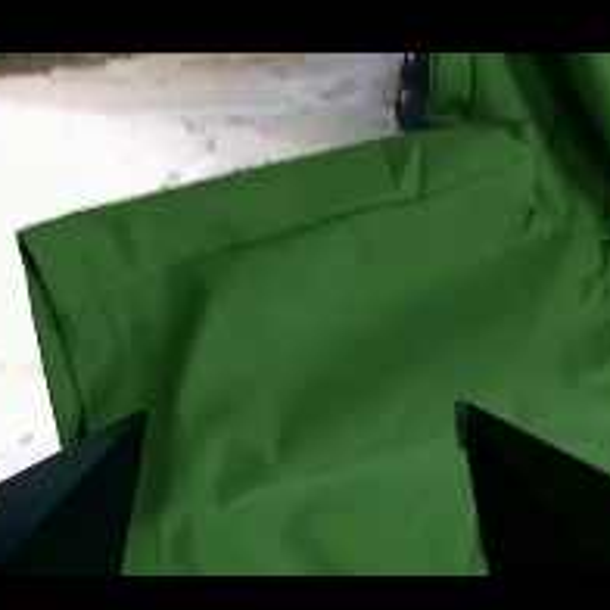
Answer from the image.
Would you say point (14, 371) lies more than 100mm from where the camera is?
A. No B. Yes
B
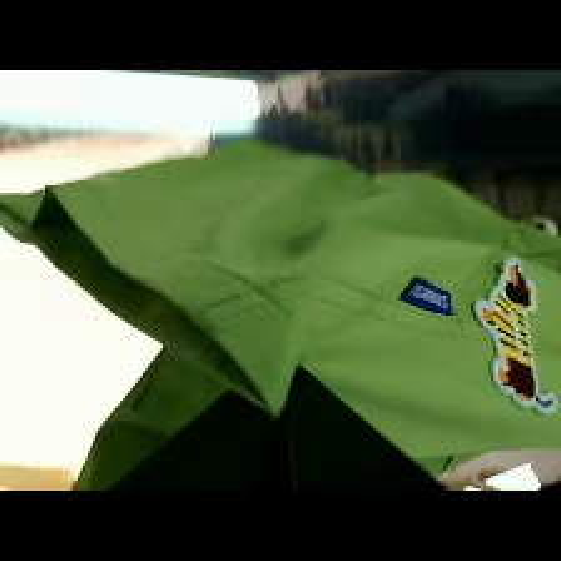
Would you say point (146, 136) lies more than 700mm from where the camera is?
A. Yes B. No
B
